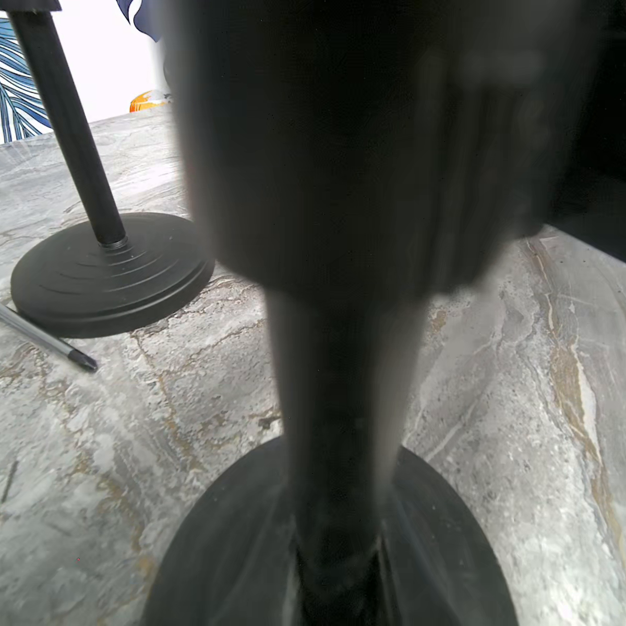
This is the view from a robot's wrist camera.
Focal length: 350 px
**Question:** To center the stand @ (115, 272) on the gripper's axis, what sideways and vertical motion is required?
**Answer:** Move 5 in to the left and 0 in up to align with the stand @ (115, 272).

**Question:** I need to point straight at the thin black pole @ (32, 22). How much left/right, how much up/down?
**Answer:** 5 in to the left and 5 in up to line up with the thin black pole @ (32, 22).

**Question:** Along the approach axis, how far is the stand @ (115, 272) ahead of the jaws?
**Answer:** The stand @ (115, 272): 5 in.

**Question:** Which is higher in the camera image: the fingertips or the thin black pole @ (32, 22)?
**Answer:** The thin black pole @ (32, 22) is higher in the camera image.

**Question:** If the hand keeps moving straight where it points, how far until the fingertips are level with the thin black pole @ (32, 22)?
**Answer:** The thin black pole @ (32, 22) is 5 in ahead.

